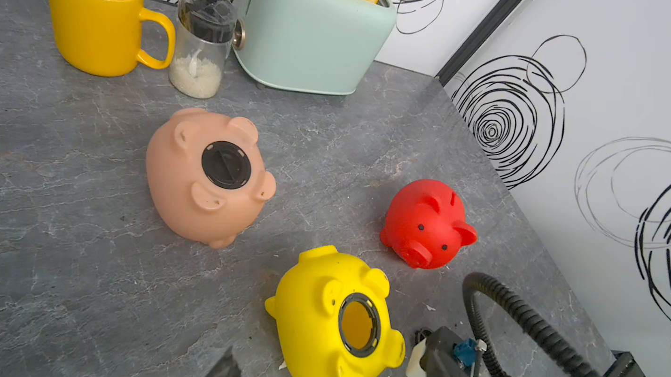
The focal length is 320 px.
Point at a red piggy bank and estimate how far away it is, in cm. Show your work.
Location: (427, 231)
Endpoints: (393, 249), (460, 198)
Size in pixels = sqrt((460 - 393)^2 + (249 - 198)^2) = 84 px
Physical size: about 10.7 cm
Distance = focal length * physical size / size in pixels = 320 * 10.7 / 84 = 40.8 cm
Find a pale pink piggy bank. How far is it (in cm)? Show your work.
Location: (211, 184)
Endpoints: (162, 217), (255, 127)
Size in pixels = sqrt((255 - 162)^2 + (217 - 127)^2) = 129 px
Physical size: about 11.0 cm
Distance = focal length * physical size / size in pixels = 320 * 11.0 / 129 = 27.3 cm
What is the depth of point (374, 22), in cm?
46.9
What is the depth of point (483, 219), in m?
0.617
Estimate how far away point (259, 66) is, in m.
0.462
